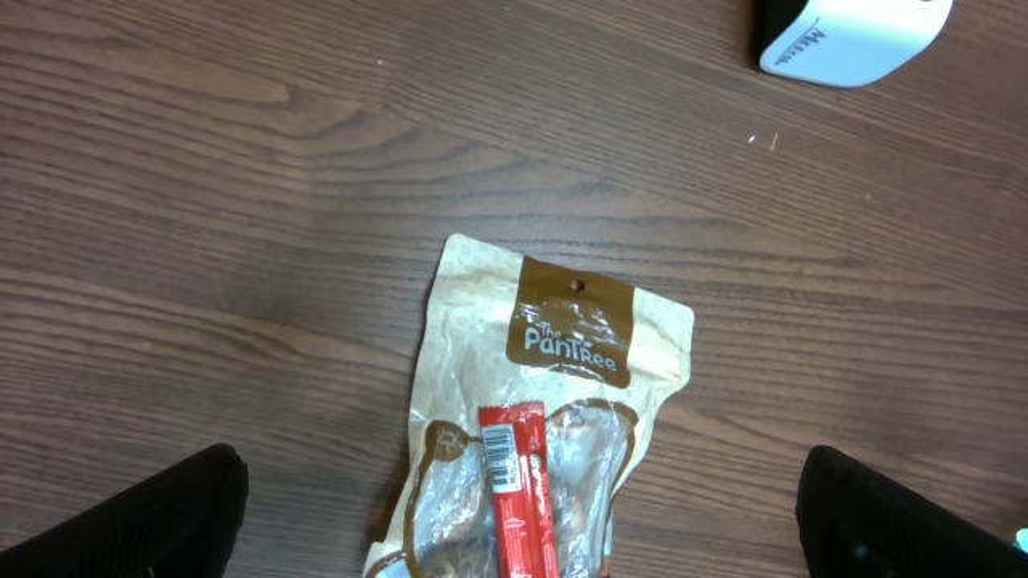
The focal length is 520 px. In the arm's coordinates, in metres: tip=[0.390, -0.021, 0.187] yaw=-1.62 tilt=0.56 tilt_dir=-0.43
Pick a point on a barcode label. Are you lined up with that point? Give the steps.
Barcode label: at (498, 434)
Where the gripper would land: (434, 377)
Gap right in the picture: about 0.031 m
Gap up in the picture: about -0.028 m
Picture right, in the arm's axes = (cos(yaw), sin(yaw)) = (cos(-1.62), sin(-1.62)) = (-0.049, -0.999)
Picture up, in the arm's axes = (-sin(yaw), cos(yaw)) = (0.999, -0.049)
Move = gap right * picture right + gap up * picture up = 0.031 * (-0.049, -0.999) + (-0.028) * (0.999, -0.049) = (-0.029, -0.030) m
Target = tip + move = (0.390, -0.021) + (-0.029, -0.030) = (0.361, -0.051) m
Distance to move = sqrt((-0.029)^2 + (-0.030)^2) = 0.042 m
Lined up (within 0.02 m)? 0.042 >= 0.02, so no
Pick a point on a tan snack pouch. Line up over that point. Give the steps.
Tan snack pouch: at (548, 334)
Where the gripper would land: (434, 377)
Gap right in the picture: about 0.059 m
Gap up in the picture: about 0.022 m
Picture right, in the arm's axes = (cos(yaw), sin(yaw)) = (cos(-1.62), sin(-1.62)) = (-0.049, -0.999)
Picture up, in the arm's axes = (-sin(yaw), cos(yaw)) = (0.999, -0.049)
Move = gap right * picture right + gap up * picture up = 0.059 * (-0.049, -0.999) + 0.022 * (0.999, -0.049) = (0.019, -0.060) m
Target = tip + move = (0.390, -0.021) + (0.019, -0.060) = (0.409, -0.081) m
Distance to move = sqrt(0.019^2 + (-0.060)^2) = 0.063 m
Lined up before the move (within 0.02 m)? 0.063 >= 0.02, so no
